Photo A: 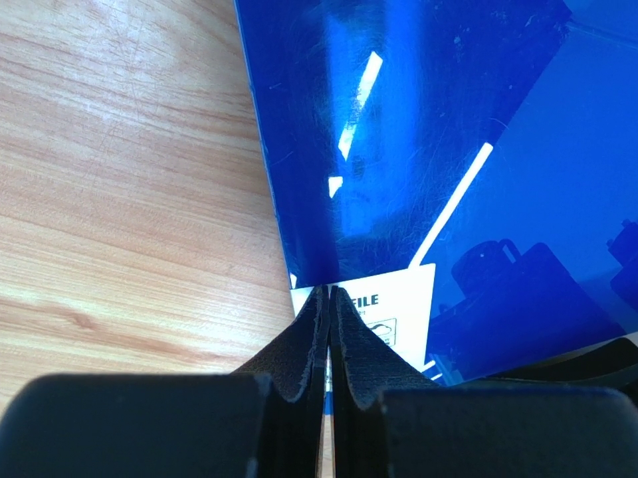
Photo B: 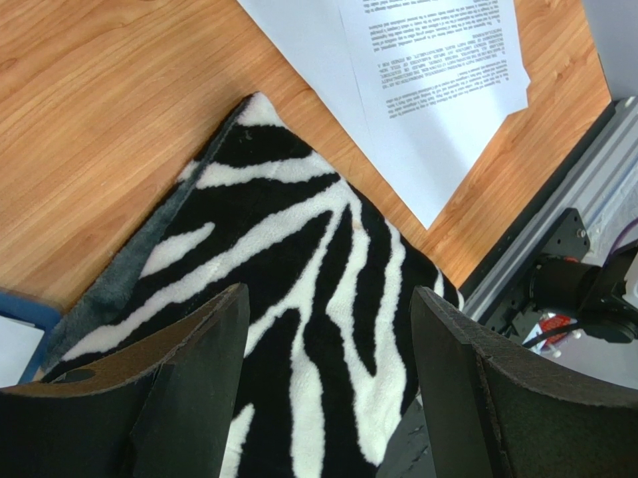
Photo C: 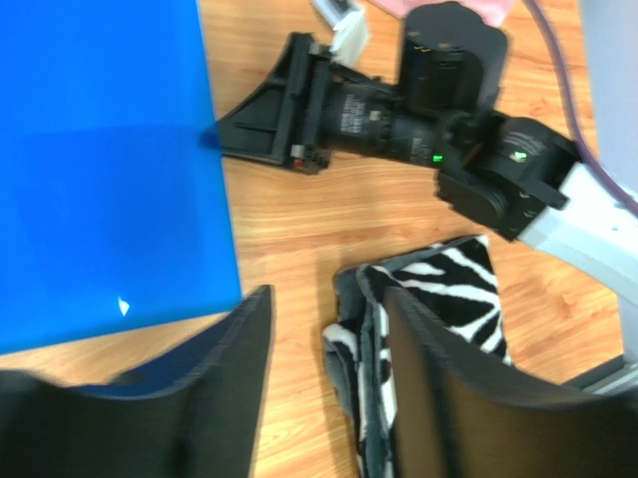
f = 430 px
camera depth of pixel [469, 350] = 0.090m
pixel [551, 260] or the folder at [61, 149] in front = the folder at [61, 149]
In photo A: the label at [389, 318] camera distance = 0.175m
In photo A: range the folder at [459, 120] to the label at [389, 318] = 0.082m
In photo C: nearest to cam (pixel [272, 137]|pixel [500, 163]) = pixel [500, 163]
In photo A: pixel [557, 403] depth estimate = 0.031m
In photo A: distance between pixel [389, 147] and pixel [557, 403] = 0.112m
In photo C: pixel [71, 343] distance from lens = 0.344m
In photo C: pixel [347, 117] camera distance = 0.342m
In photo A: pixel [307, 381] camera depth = 0.070m
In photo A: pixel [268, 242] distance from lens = 0.159m
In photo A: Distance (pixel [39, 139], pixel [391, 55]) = 0.100m
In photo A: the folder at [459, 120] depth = 0.134m
